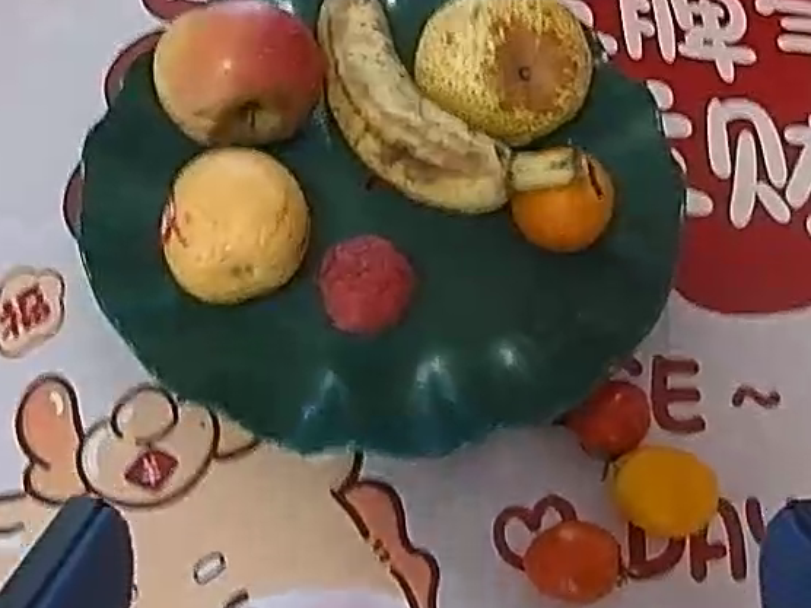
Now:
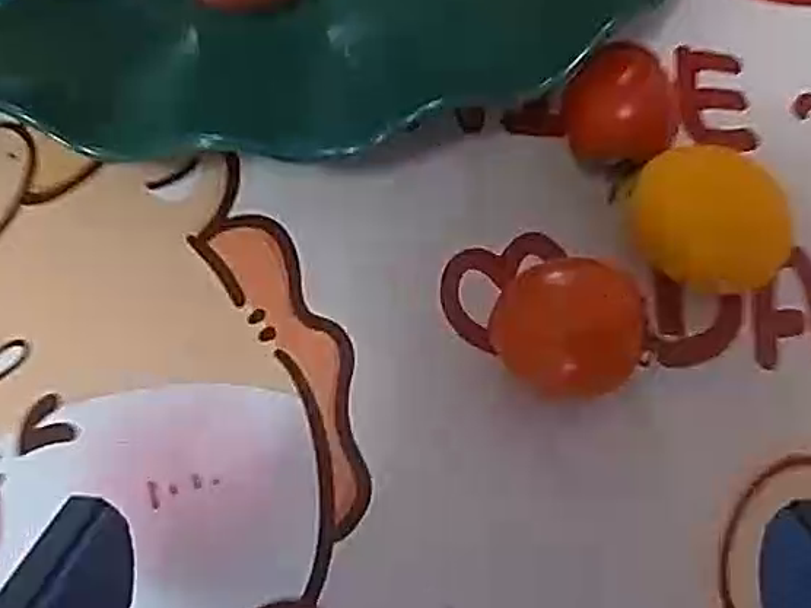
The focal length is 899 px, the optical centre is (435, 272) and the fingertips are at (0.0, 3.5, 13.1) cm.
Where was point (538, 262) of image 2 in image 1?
[555, 517]
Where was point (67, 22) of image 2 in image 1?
[237, 331]
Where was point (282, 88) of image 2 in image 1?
[395, 404]
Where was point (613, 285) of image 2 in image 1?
[600, 540]
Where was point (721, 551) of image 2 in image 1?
out of view
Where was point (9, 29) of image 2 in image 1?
[192, 330]
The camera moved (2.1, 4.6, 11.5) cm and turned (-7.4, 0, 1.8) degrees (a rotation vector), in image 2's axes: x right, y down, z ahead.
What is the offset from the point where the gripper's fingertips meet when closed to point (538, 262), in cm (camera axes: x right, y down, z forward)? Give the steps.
In image 1: (555, 517)
Lens distortion: too large to triangulate
Estimated depth: about 19.9 cm
Right of the camera = (x - centre x) * depth / focal length = (538 - 435) * 19.9 / 899 = 2.3 cm
Down from the camera = (y - centre y) * depth / focal length = (262 - 272) * 19.9 / 899 = -0.2 cm
From the fingertips = (right, down, depth) - fingertips = (2.3, -0.2, 19.9) - (0.0, 3.5, 13.1) = (2.3, -3.7, 6.8) cm
If I closed now, would that point be between the fingertips? no
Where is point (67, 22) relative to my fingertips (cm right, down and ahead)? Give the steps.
In image 1: (237, 331)
Lens distortion: too large to triangulate
Estimated depth: about 20.7 cm
Right of the camera: about -9.3 cm
Down from the camera: about -6.3 cm
From the fingertips = (right, down, depth) - fingertips = (-9.3, -6.3, 20.7) - (0.0, 3.5, 13.1) = (-9.3, -9.8, 7.6) cm
If I closed now, would that point be between the fingertips? no
